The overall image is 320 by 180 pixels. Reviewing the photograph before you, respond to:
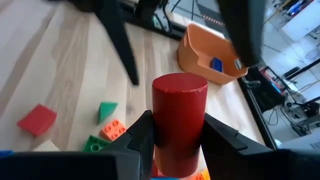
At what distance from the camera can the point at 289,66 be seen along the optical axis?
11.960ft

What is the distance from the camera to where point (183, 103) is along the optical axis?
75 millimetres

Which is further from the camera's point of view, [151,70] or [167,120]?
[151,70]

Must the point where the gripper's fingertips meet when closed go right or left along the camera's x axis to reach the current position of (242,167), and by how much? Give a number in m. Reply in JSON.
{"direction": "right", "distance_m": 0.018}

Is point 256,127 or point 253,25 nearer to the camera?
point 253,25

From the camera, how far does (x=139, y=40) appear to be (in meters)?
0.457

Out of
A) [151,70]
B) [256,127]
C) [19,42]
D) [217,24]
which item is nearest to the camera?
[19,42]

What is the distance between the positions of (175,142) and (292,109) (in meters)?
3.355

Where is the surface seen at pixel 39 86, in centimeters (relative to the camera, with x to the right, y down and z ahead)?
(-20.7, -0.9, 26.9)

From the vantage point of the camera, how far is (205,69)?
0.449 metres

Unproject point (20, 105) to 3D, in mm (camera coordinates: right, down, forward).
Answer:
(-214, 22, 241)

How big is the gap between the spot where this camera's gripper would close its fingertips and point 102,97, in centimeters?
23.8

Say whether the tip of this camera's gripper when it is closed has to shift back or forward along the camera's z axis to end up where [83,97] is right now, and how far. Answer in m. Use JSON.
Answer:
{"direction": "forward", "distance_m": 0.185}

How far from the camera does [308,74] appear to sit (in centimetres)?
332.8

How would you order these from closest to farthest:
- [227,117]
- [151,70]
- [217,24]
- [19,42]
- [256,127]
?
[19,42] < [151,70] < [227,117] < [256,127] < [217,24]

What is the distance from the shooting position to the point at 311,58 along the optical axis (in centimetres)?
389.2

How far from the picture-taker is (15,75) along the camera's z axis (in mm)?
262

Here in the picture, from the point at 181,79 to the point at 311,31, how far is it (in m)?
5.926

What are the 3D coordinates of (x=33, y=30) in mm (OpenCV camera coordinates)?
(-259, -122, 321)

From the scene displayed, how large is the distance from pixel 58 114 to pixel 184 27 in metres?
0.465

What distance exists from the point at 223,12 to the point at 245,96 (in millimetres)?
497

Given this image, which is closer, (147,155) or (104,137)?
(147,155)

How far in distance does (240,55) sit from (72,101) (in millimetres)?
277

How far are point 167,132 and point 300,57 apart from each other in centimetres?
538.4

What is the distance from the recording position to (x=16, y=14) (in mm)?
324

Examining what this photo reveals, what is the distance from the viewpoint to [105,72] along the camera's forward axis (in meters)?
0.345

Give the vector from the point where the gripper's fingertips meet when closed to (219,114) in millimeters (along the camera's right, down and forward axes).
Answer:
(144, 43, 330)
